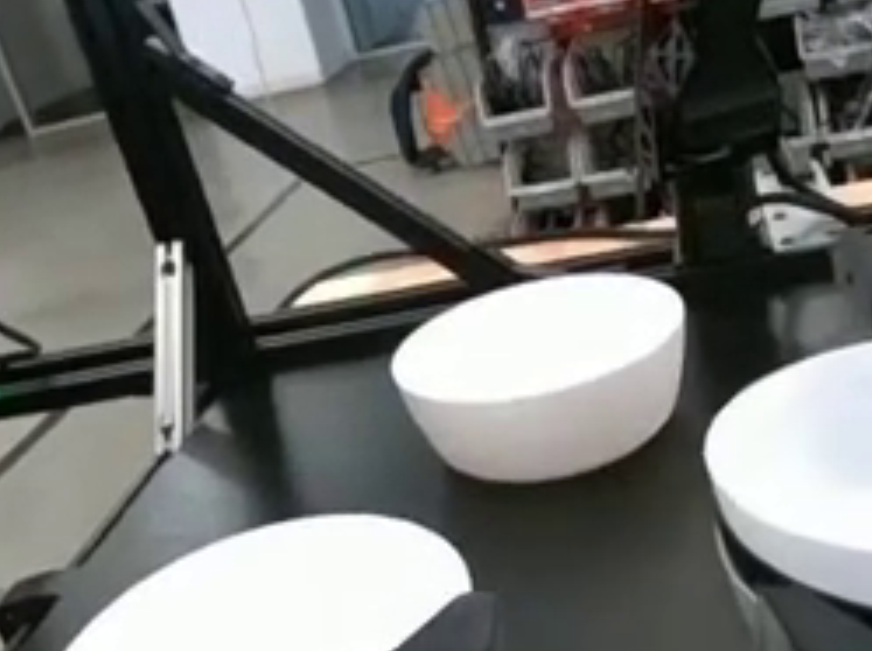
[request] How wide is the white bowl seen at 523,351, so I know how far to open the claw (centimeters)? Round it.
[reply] 15 centimeters
